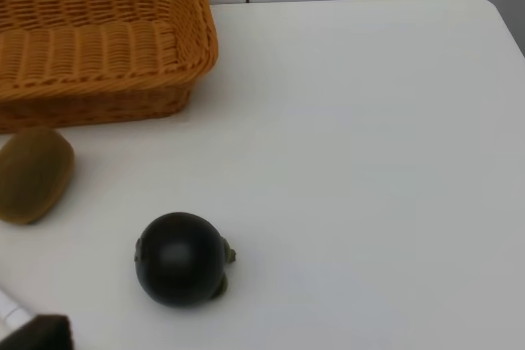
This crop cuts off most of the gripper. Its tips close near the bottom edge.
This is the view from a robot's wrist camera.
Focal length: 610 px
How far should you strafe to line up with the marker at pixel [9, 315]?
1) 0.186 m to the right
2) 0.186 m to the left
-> 2)
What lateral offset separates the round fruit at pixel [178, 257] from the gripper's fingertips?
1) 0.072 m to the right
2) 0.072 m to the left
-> 2)
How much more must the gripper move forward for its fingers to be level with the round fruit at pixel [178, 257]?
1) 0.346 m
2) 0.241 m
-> 2)
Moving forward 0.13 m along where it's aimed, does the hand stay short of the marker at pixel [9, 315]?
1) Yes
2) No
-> 1)
